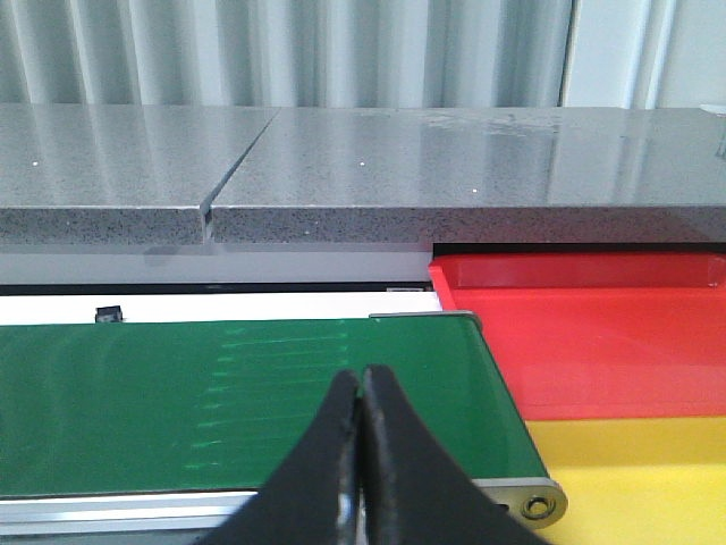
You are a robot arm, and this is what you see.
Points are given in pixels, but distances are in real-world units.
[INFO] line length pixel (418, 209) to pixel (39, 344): 13 in
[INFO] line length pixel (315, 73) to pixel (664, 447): 37 in
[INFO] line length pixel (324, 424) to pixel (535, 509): 8 in
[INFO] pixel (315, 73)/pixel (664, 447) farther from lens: pixel (315, 73)
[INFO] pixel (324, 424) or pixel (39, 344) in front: pixel (324, 424)
